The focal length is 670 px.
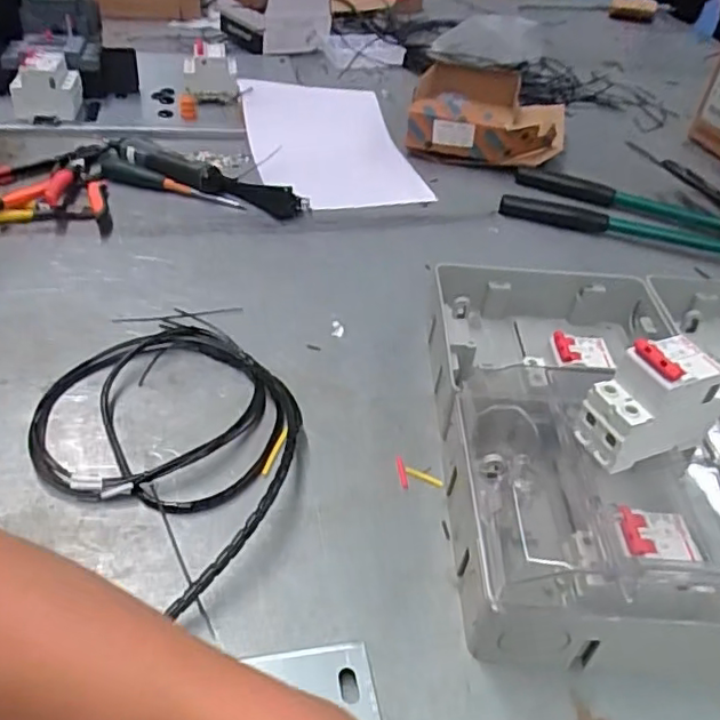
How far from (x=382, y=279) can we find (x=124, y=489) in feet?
1.187

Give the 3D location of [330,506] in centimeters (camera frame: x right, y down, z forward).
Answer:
(-2.2, 10.8, 49.2)

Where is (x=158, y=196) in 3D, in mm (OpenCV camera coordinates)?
(-241, -196, 793)

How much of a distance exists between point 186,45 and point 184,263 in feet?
2.127

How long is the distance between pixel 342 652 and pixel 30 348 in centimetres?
38.2

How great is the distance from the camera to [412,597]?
0.437 metres

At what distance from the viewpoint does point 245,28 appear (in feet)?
3.866

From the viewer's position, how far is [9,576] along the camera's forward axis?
28.2 centimetres

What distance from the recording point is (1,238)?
692 millimetres

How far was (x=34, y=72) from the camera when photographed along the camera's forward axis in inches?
33.60

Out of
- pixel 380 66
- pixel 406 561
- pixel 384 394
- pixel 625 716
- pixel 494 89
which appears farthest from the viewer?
pixel 380 66

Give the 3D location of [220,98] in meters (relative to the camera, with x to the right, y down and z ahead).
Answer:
(-0.199, -0.370, 0.946)

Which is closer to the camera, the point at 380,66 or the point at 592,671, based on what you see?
the point at 592,671

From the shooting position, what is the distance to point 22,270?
0.658 m

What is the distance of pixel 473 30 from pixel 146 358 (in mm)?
936

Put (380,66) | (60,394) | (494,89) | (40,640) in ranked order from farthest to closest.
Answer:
(380,66) > (494,89) > (60,394) > (40,640)

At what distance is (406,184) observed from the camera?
852mm

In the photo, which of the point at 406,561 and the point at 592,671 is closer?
the point at 592,671

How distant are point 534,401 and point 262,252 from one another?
353 mm

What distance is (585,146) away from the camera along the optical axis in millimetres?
1050

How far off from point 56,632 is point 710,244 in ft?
2.610

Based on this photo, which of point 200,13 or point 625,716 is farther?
point 200,13

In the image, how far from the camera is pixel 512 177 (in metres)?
0.921
